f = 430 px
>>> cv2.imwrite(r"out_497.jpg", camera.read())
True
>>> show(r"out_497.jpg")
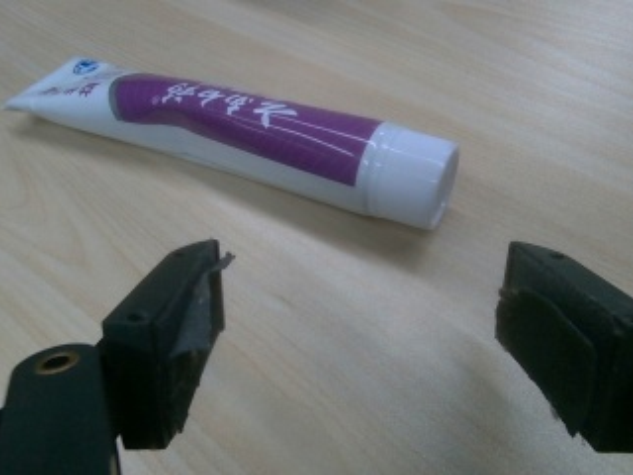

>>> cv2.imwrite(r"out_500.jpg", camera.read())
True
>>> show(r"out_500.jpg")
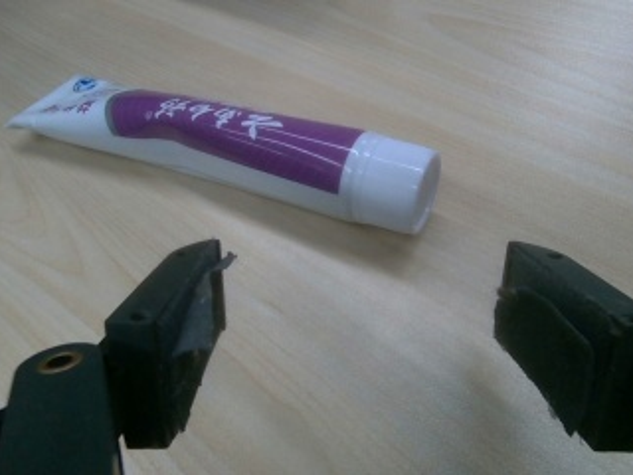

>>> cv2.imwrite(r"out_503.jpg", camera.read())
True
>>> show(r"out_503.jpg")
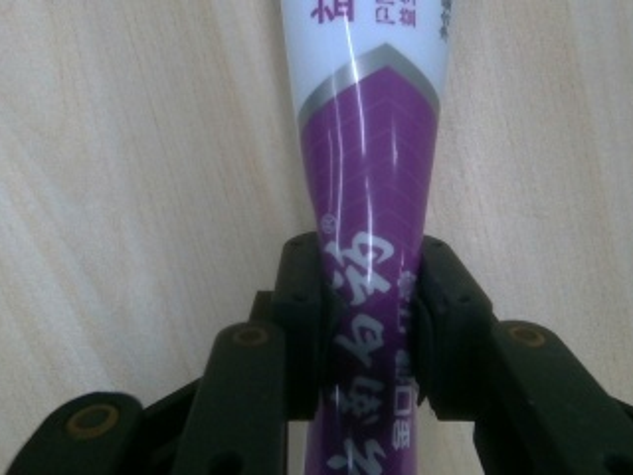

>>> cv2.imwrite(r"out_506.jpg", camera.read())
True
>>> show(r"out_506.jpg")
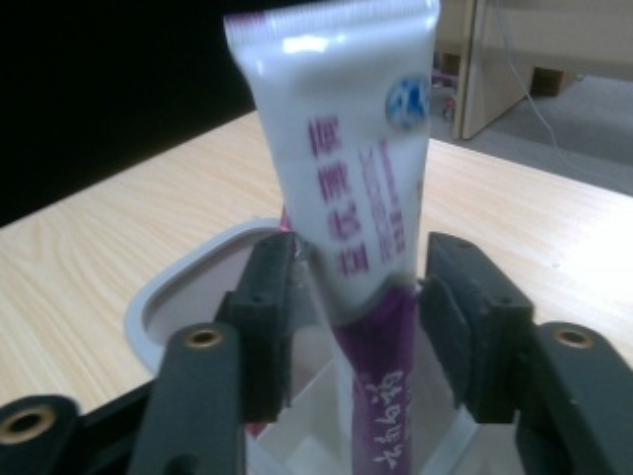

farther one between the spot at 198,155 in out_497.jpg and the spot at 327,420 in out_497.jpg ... the spot at 198,155 in out_497.jpg
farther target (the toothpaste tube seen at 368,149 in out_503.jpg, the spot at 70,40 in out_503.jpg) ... the spot at 70,40 in out_503.jpg
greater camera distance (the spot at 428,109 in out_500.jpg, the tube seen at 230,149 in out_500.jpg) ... the spot at 428,109 in out_500.jpg
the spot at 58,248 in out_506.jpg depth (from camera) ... 37.2 centimeters
